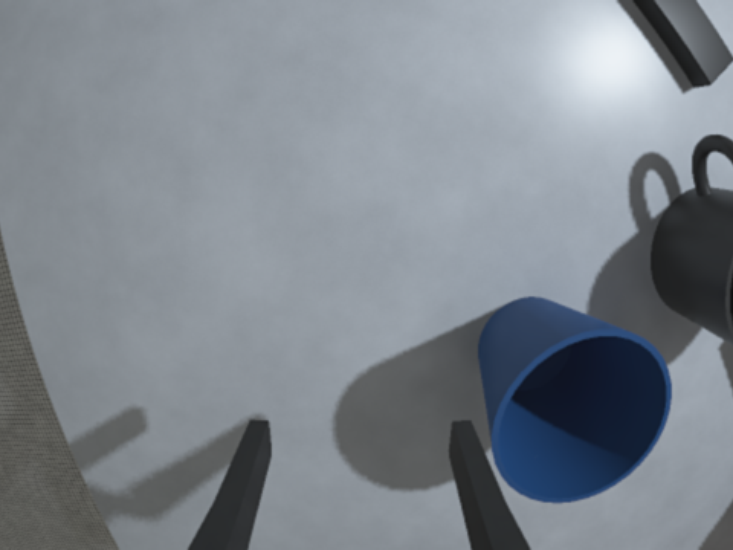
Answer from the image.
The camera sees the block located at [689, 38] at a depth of 22 cm.
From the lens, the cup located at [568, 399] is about 26 cm away.
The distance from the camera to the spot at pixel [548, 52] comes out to 24 cm.
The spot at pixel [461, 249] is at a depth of 27 cm.
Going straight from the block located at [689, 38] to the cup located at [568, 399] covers 23 cm.
